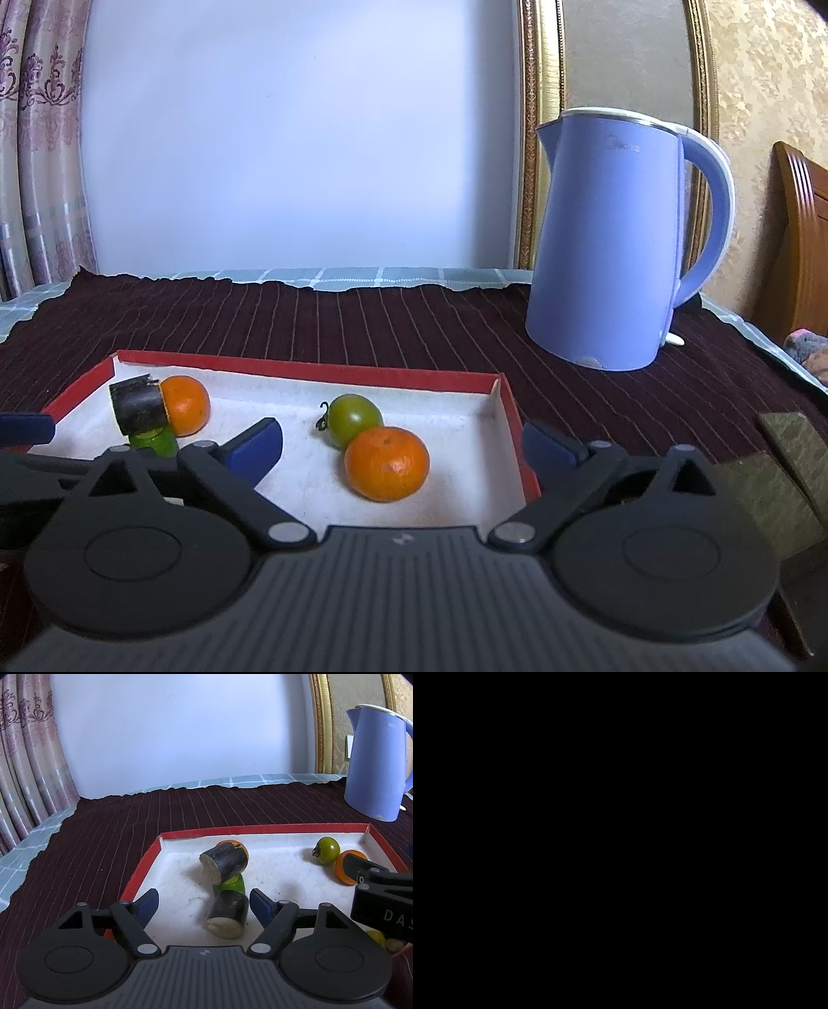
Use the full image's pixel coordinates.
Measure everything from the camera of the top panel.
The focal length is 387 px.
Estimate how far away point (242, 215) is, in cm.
81.8
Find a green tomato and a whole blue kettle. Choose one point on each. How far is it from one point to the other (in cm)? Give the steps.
Green tomato: pixel (356, 420), depth ≈ 21.5 cm
Whole blue kettle: pixel (605, 242), depth ≈ 29.1 cm
Offset across the image ≈ 23.5 cm
Depth offset = 29.1 - 21.5 = 7.6 cm
Distance = √(offset across the image² + depth offset²) = √(23.5² + 7.6²) = 24.7 cm
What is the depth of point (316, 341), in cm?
36.4
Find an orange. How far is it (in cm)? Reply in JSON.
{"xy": [387, 462], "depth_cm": 18.3}
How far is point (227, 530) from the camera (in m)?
0.054
